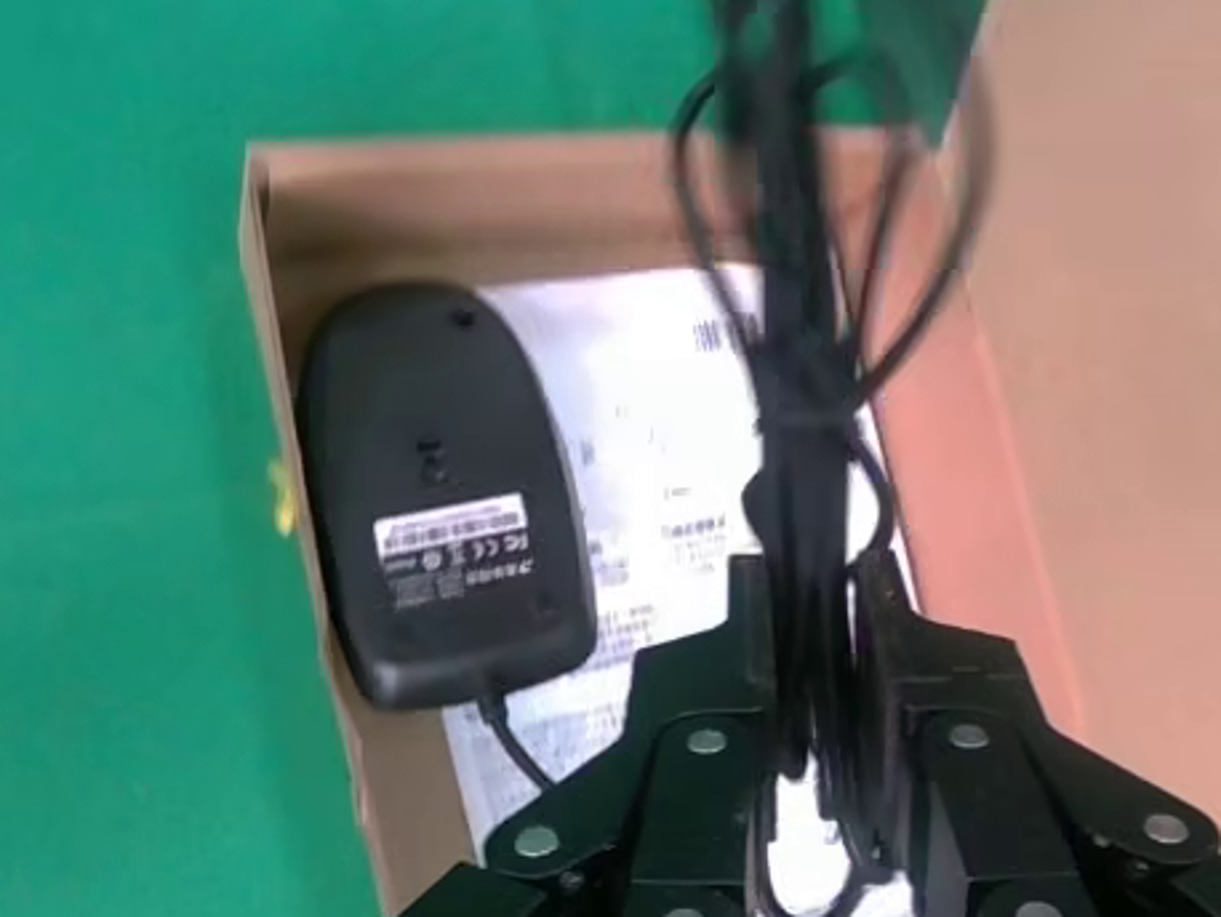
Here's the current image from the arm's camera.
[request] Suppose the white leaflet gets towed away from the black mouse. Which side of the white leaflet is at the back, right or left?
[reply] Left.
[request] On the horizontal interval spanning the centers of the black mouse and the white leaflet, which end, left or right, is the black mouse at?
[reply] Left.
